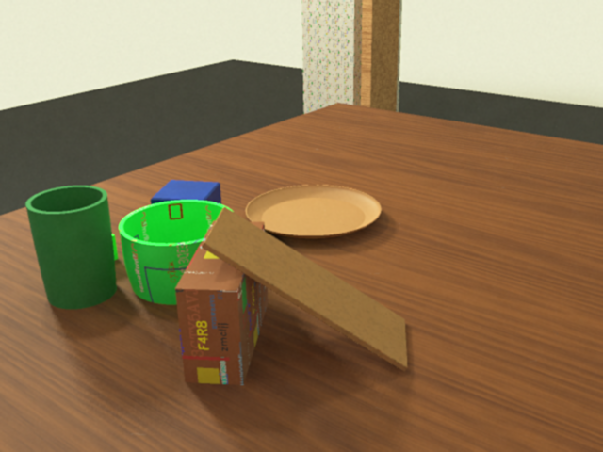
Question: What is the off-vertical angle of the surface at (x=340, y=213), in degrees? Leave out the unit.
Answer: 90

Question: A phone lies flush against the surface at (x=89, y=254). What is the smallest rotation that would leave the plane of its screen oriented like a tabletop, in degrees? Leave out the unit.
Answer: 88

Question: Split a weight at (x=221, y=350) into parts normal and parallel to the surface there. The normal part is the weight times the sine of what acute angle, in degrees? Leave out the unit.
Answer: 0

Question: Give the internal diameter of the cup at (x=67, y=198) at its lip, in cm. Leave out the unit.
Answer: 5.8

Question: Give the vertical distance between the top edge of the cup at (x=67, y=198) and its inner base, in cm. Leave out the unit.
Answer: 8.4

